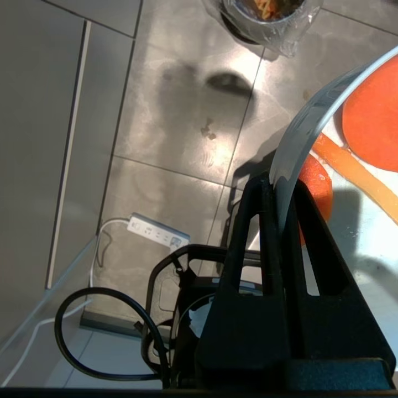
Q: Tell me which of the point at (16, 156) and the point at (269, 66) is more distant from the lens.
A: the point at (269, 66)
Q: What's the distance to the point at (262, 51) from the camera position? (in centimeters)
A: 106.4 cm
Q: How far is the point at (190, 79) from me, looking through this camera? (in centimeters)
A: 111.0 cm
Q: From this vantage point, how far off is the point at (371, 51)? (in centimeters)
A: 103.3 cm
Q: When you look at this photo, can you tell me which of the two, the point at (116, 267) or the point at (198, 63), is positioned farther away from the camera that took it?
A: the point at (116, 267)
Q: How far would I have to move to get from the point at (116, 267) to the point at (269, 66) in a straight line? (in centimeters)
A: 86.7 cm
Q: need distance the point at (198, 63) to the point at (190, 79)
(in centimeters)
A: 5.1 cm
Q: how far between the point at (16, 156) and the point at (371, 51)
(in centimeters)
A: 99.0 cm
